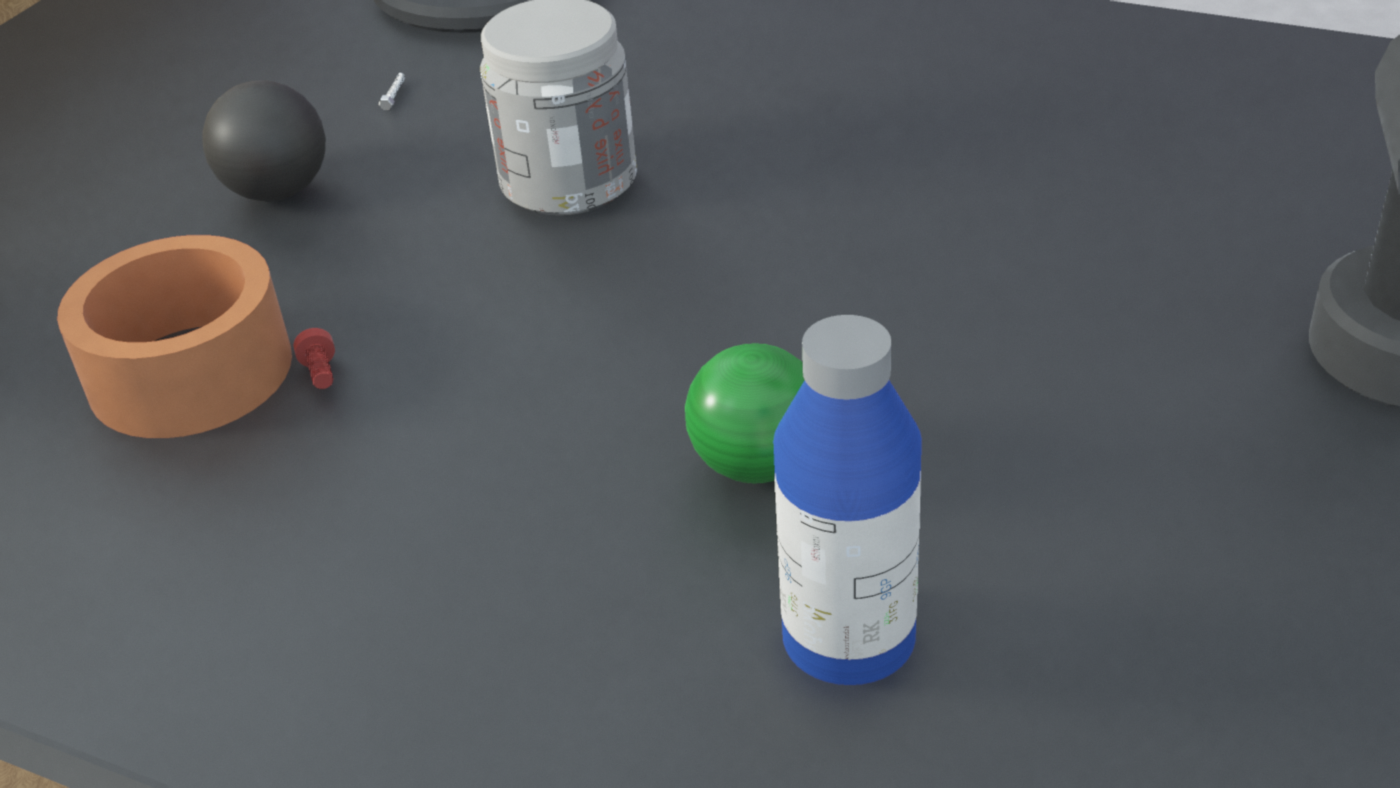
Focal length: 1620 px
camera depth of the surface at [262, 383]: 77 centimeters
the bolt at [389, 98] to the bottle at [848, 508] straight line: 54 centimeters
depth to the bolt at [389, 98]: 99 centimeters
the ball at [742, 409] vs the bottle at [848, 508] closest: the bottle
